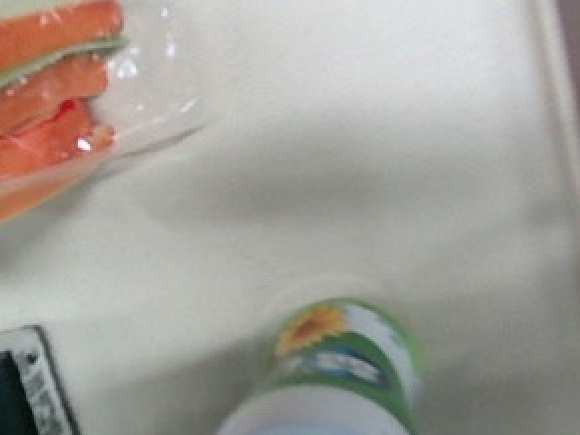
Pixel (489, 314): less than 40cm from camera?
yes

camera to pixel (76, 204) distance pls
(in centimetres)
Its depth is about 25.8cm.

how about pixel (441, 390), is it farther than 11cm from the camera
yes

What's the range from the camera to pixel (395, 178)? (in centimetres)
Looks like 23.8cm.

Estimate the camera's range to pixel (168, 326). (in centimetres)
26.3cm or so.

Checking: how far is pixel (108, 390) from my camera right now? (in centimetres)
Around 27.2cm.

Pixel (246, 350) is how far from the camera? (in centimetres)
26.1cm, roughly.

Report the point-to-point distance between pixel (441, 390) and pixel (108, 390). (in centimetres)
About 11.2cm apart.

